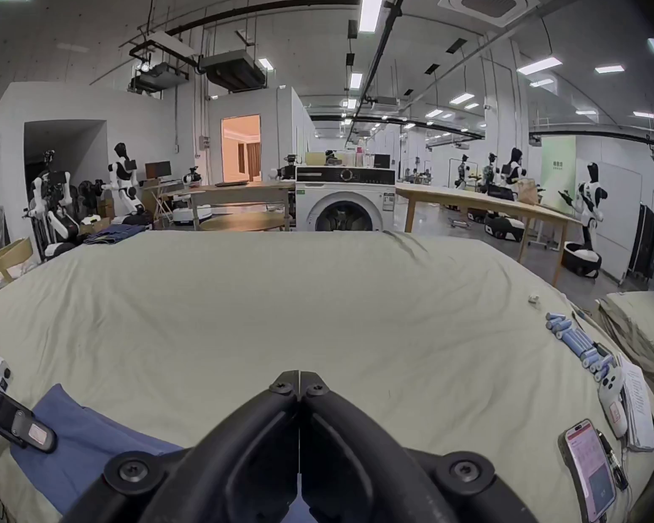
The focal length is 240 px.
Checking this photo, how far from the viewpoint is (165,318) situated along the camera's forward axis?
375 mm

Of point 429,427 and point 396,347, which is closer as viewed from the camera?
point 429,427

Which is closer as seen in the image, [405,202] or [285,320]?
[285,320]

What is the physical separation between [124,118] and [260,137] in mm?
3472

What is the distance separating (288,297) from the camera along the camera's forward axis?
19.10 inches

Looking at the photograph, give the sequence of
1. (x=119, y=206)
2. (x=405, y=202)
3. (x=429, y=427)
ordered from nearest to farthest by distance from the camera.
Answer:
(x=429, y=427) < (x=405, y=202) < (x=119, y=206)

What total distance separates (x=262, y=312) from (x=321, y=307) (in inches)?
4.45

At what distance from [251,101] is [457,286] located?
6746 mm

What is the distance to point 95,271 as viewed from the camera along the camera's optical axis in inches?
20.75

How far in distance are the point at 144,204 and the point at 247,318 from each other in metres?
4.905

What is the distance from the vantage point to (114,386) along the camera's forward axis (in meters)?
0.209

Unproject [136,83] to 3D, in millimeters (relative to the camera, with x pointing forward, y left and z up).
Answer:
(3297, 4222, 4251)

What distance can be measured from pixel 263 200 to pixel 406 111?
824.1 cm

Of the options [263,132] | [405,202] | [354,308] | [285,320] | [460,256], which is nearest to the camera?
[285,320]

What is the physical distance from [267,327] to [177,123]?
673.8cm

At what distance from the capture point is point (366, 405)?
253 millimetres

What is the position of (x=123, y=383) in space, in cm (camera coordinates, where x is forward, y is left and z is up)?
(22.0, 27.8, -17.1)

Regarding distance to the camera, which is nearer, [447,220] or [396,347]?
[396,347]

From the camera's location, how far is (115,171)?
2.495 m

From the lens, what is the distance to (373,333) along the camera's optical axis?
0.382m

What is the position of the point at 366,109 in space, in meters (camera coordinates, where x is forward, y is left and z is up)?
(7.326, -1.501, 5.301)

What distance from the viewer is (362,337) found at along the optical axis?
0.374 metres

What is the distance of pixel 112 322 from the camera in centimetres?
33.2
